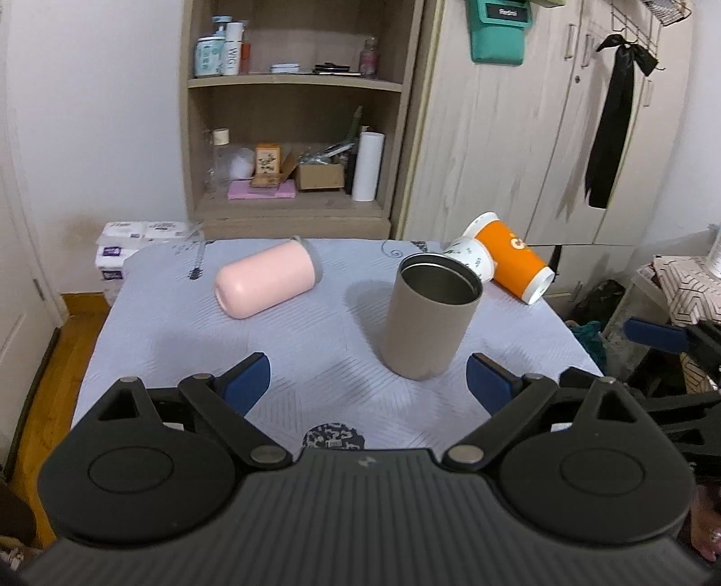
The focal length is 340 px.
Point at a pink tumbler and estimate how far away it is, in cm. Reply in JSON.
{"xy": [253, 283], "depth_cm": 34.0}
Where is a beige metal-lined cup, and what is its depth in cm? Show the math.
Pixel: (434, 286)
Edge pixels: (407, 377), (448, 256)
Apparent size = √((448 - 407)² + (377 - 256)²) = 128 px
Physical size ≈ 12.4 cm
Depth = focal length · physical size / apparent size = 340 · 12.4 / 128 = 32.9 cm
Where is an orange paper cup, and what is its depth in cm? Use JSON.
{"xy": [522, 271], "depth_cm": 44.0}
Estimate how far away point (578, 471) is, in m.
0.047
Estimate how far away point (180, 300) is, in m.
0.365
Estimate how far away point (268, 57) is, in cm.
77.1
